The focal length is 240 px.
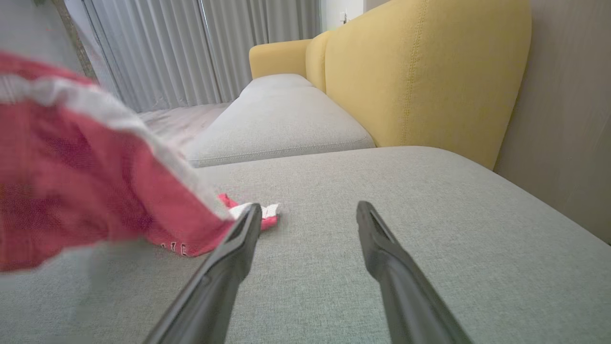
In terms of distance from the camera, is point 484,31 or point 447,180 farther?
point 484,31

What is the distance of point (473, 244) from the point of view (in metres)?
0.225

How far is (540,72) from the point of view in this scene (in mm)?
498

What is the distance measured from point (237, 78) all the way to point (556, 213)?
12.486ft

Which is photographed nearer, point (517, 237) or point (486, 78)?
point (517, 237)

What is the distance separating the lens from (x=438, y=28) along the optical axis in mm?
470

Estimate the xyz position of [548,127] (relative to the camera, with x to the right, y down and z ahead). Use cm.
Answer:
(54.0, -14.1, 50.0)

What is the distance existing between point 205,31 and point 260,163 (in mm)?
3617

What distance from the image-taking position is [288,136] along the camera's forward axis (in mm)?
650

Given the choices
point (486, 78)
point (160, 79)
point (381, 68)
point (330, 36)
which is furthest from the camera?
point (160, 79)

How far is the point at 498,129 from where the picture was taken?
581 millimetres

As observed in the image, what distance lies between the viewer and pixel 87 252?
0.249 m

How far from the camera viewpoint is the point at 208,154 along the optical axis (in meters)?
0.624

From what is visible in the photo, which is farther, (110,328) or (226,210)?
(226,210)

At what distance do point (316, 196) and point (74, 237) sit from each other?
0.248m

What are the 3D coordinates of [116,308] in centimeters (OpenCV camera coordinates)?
(-16.0, 10.0, 19.3)

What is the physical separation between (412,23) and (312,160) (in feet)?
1.234

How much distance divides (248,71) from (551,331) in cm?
386.0

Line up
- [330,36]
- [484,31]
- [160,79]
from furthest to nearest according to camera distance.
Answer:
[160,79] > [330,36] > [484,31]

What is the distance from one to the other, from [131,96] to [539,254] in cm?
447.5

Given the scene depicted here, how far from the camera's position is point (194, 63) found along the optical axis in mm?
3275

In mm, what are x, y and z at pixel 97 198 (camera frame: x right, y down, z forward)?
(-181, 7, 199)

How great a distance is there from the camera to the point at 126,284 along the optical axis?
0.213m
